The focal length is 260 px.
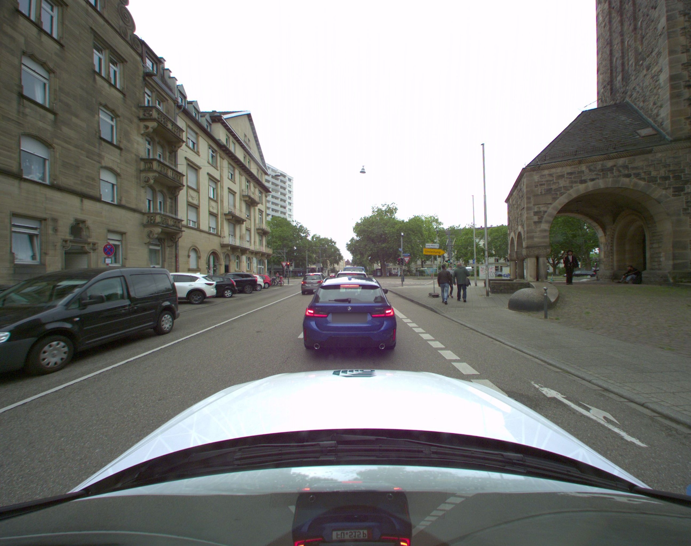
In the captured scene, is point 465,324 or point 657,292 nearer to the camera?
point 465,324

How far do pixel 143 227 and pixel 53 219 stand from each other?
5.31 meters

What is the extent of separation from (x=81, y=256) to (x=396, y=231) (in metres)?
59.3

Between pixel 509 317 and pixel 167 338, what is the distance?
9695 mm

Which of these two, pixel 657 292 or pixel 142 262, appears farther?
pixel 142 262

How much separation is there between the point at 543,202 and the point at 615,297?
596 centimetres

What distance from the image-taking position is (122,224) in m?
16.2

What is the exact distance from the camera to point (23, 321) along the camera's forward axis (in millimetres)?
4331

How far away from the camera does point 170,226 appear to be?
1902 cm

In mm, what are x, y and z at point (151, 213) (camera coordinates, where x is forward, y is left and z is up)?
(18950, 14603, 4227)

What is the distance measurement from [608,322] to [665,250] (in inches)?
381

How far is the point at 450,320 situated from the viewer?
837 cm

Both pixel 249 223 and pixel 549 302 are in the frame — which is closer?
pixel 549 302

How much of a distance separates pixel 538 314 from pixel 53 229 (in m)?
21.0

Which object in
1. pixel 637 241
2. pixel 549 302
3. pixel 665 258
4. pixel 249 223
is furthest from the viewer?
pixel 249 223

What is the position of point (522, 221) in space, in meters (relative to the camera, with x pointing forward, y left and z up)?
(14.77, -9.86, 2.84)

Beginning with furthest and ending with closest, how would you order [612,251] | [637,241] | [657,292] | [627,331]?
[612,251], [637,241], [657,292], [627,331]

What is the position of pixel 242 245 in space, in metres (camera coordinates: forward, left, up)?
(32.02, 13.34, 3.19)

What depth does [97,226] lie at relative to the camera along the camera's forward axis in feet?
47.8

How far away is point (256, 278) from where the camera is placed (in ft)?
69.4

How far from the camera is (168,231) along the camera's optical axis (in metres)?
19.4

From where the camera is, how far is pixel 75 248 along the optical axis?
1443 centimetres

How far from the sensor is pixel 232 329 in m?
7.38
